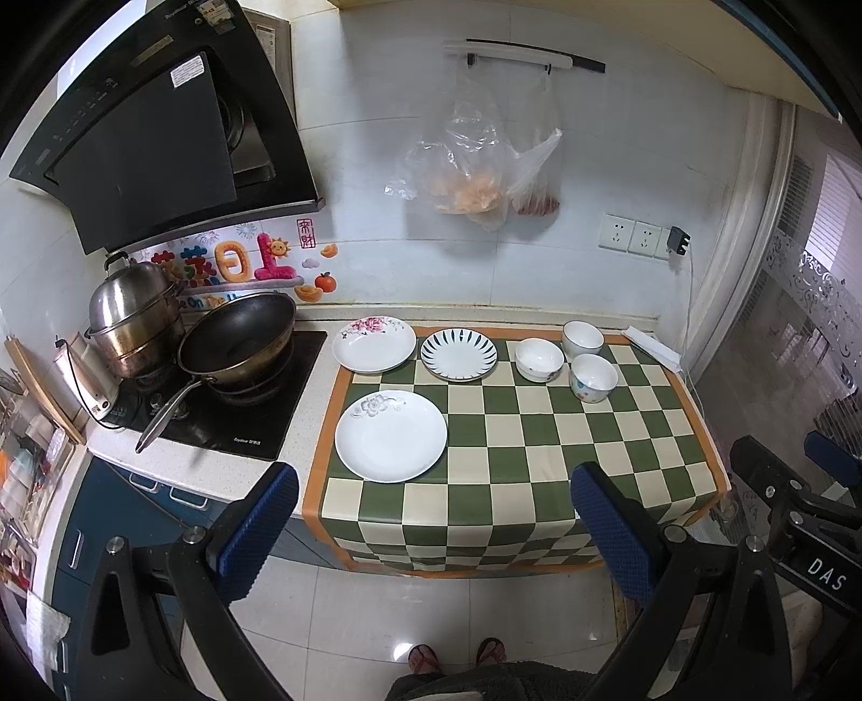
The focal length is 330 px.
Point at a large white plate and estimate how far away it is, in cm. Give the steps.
Position in the image: (390, 435)
Edge pixels: (334, 436), (447, 436)
Span in the image = 447 - 334 = 113 px
Physical span ≈ 20.8 cm
Distance = focal length · physical span / span in the image = 330 · 20.8 / 113 = 60.7 cm
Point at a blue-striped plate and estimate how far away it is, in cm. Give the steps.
Position in the image: (458, 354)
Edge pixels: (420, 355), (496, 355)
Span in the image = 496 - 420 = 76 px
Physical span ≈ 17.7 cm
Distance = focal length · physical span / span in the image = 330 · 17.7 / 76 = 76.9 cm
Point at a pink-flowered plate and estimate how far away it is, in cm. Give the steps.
Position in the image: (374, 343)
Edge pixels: (333, 345), (416, 345)
Span in the image = 416 - 333 = 83 px
Physical span ≈ 20.5 cm
Distance = focal length · physical span / span in the image = 330 · 20.5 / 83 = 81.5 cm
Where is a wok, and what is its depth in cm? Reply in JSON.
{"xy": [236, 335], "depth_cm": 73.2}
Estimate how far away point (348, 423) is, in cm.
61.9
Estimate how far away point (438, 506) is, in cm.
51.5
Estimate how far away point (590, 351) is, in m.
0.722
